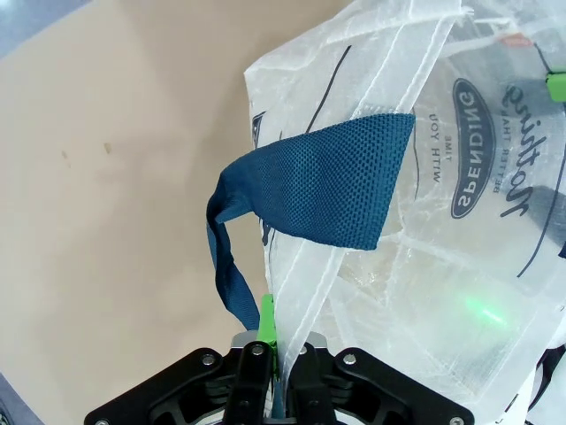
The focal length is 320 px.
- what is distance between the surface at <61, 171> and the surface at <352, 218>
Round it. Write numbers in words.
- Fourteen inches
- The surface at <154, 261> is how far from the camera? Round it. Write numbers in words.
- Fourteen inches
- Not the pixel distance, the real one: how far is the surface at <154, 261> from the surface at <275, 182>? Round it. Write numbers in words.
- Twelve inches
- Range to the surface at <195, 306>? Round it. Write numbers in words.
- Fifteen inches
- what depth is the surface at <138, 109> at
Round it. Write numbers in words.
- Twelve inches
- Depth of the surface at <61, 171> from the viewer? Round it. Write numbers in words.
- Twelve inches
